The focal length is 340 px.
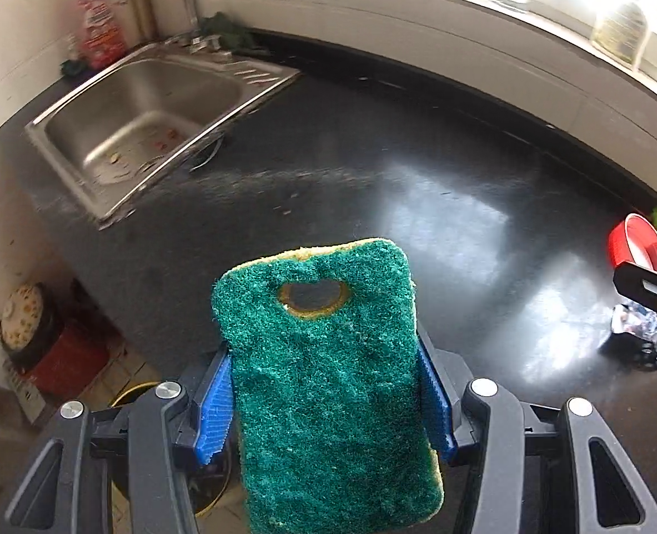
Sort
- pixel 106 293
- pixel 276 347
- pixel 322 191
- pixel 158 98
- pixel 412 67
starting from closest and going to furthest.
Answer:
1. pixel 276 347
2. pixel 106 293
3. pixel 322 191
4. pixel 412 67
5. pixel 158 98

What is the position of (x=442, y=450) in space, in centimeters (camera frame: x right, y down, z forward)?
(2.7, 4.5, 7.1)

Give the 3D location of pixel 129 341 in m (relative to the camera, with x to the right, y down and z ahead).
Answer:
(-0.178, 0.071, 0.267)

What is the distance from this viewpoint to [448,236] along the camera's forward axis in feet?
1.081

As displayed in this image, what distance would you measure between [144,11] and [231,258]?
0.793 metres

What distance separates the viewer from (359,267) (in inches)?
4.03

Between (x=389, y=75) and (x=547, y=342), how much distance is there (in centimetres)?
43.8

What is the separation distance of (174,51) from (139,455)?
2.546 ft

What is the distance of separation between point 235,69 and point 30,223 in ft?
2.629

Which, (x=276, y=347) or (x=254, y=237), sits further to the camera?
(x=254, y=237)

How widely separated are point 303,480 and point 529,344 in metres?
0.261

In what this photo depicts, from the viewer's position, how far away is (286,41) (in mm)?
520

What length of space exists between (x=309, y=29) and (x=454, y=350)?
54.8 cm

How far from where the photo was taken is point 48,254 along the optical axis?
2.742 feet

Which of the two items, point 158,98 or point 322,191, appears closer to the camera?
point 322,191

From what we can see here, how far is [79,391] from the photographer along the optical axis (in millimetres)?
890

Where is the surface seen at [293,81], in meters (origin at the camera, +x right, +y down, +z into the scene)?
(-0.055, -0.293, 0.486)

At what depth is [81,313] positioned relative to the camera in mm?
866

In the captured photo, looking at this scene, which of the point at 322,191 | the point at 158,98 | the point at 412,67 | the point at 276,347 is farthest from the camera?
the point at 158,98

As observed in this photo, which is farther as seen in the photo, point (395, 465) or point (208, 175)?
point (208, 175)

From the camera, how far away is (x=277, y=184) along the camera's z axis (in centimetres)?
36.2

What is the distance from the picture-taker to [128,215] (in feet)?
1.119

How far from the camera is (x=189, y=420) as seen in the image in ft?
0.241
